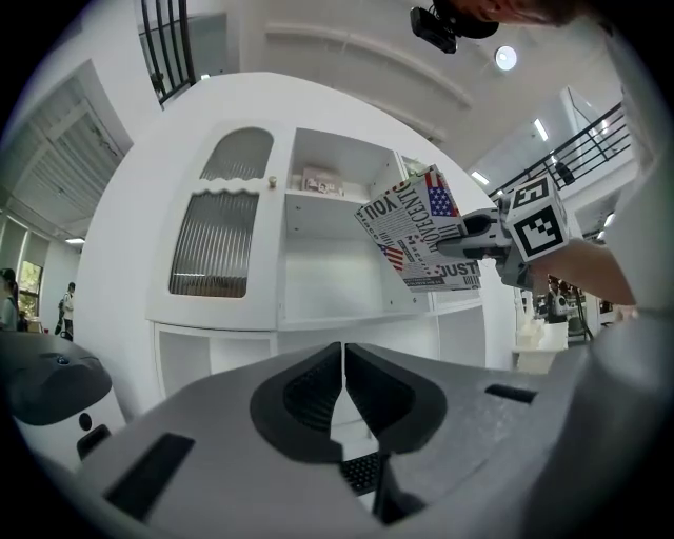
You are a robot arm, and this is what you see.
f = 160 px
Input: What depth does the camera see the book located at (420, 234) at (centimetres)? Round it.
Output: 26 cm
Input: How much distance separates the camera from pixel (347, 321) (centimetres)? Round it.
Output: 34 cm
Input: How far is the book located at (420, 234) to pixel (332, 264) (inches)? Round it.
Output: 15 in
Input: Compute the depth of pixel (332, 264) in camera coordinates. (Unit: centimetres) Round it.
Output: 60 cm
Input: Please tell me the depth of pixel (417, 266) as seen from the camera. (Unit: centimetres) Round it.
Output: 32 cm
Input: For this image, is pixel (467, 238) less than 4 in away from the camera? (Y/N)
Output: N
